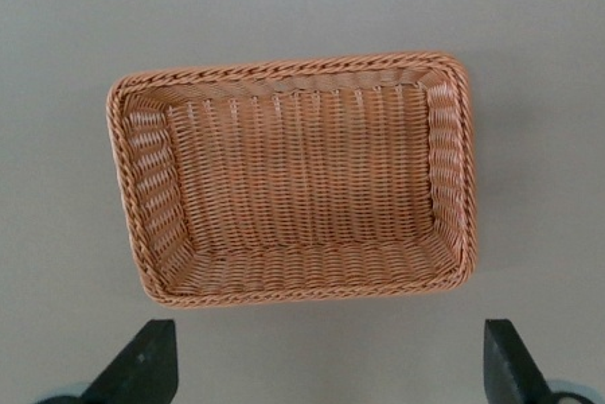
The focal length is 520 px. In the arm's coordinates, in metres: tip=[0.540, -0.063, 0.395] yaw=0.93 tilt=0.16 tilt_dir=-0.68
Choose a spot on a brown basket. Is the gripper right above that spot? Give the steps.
Brown basket: at (287, 181)
Where the gripper would land: (356, 101)
Error right in the image ≈ -0.077 m
Error up in the image ≈ -0.086 m
Image right, in the arm's axes = (cos(yaw), sin(yaw)) = (cos(0.93), sin(0.93)) = (0.598, 0.802)
Image up, in the arm's axes = (-sin(yaw), cos(yaw)) = (-0.802, 0.598)
Move = error right * image right + error up * image up = -0.077 * (0.598, 0.802) + (-0.086) * (-0.802, 0.598) = (0.023, -0.113) m
New position = tip + move = (0.540, -0.063) + (0.023, -0.113) = (0.563, -0.176) m
Length of the move = sqrt(0.023^2 + (-0.113)^2) = 0.115 m
Lined up (within 0.02 m)? 0.115 >= 0.02, so no
